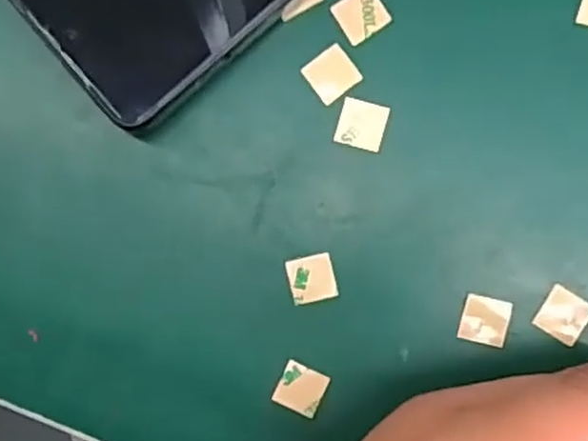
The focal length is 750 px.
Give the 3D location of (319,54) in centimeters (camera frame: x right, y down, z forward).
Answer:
(0.8, -5.5, 25.9)

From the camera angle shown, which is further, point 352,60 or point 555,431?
point 352,60

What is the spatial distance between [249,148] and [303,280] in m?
0.05

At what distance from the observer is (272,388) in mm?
251

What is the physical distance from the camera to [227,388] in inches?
9.92

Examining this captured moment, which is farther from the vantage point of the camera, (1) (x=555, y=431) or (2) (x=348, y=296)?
(2) (x=348, y=296)

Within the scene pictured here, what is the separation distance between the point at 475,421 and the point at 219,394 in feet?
0.32

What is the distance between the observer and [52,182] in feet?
0.87

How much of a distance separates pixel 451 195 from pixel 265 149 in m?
0.06

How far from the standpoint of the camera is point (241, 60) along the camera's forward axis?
25.9 cm

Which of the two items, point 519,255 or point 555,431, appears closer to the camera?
point 555,431

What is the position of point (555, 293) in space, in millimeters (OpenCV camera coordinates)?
(86, 25, 249)

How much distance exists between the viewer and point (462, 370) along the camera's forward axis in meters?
0.25

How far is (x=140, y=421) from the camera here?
0.25 meters

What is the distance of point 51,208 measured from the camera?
265 millimetres

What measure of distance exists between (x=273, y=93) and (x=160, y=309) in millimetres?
83

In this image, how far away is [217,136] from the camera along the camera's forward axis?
25.8cm

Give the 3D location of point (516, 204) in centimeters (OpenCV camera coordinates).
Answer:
(7.3, -0.4, 25.2)

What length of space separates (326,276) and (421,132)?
57 millimetres

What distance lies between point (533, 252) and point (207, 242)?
0.11 metres

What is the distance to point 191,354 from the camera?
0.25m
